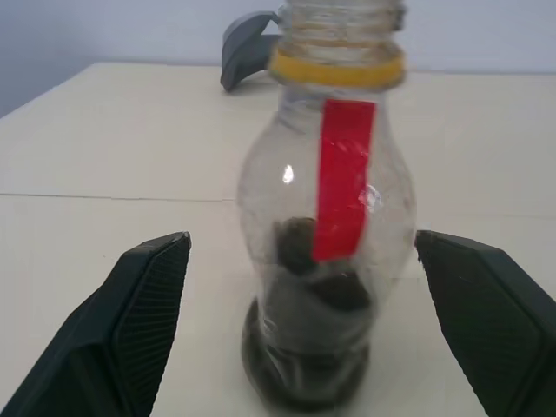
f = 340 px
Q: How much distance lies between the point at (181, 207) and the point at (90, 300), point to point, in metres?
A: 0.208 metres
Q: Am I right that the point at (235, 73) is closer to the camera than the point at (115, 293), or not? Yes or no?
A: no
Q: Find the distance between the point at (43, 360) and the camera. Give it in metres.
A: 0.056 metres
